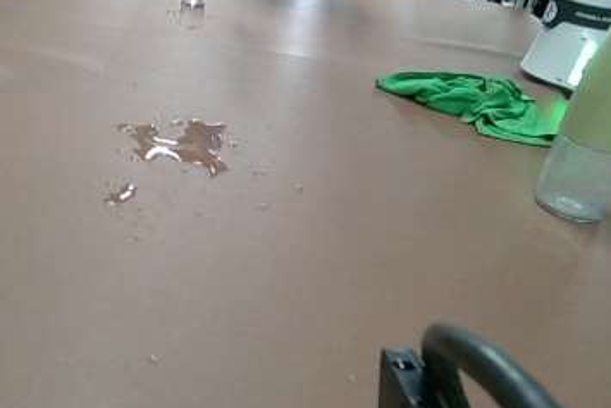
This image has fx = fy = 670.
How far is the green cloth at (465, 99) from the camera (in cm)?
95.5
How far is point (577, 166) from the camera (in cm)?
69.6
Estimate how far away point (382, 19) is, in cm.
141.8
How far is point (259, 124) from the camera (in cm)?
81.9
